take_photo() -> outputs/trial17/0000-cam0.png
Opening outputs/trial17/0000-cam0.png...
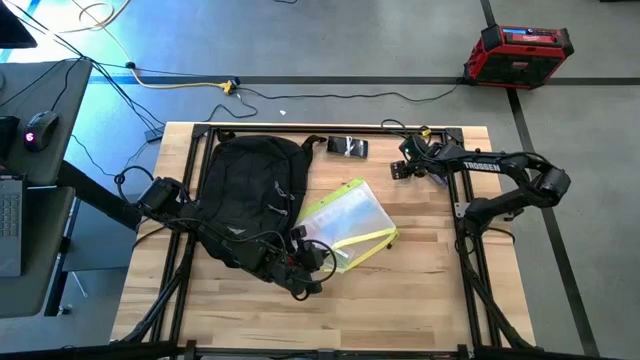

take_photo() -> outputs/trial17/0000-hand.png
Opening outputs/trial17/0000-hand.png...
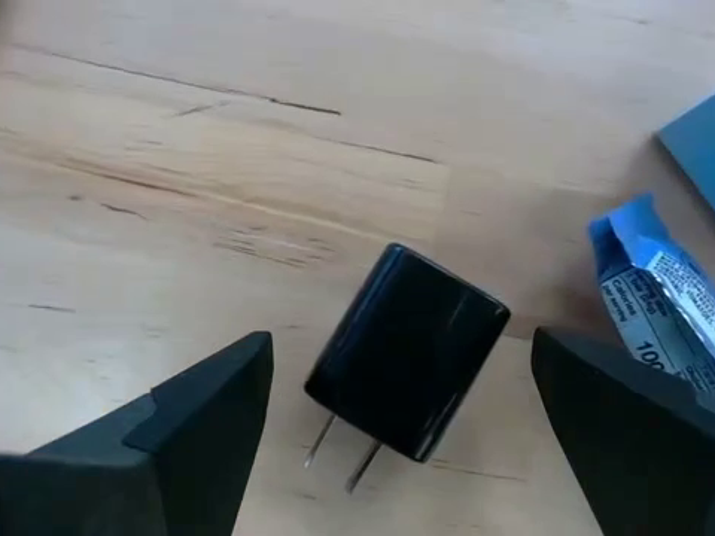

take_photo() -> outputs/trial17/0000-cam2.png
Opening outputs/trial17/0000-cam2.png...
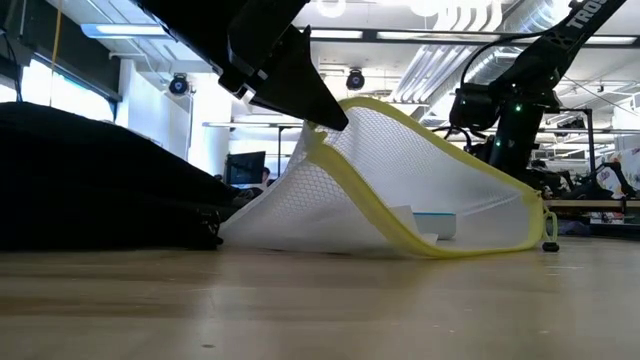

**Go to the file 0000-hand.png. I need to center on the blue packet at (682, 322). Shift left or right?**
right

